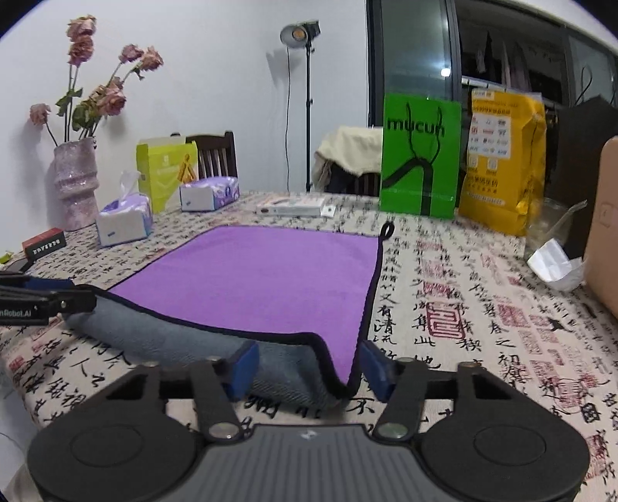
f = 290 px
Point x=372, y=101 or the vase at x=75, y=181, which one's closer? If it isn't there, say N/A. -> the vase at x=75, y=181
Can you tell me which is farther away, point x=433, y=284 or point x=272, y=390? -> point x=433, y=284
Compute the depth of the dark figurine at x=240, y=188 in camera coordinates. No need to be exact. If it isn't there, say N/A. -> N/A
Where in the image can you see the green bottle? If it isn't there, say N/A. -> N/A
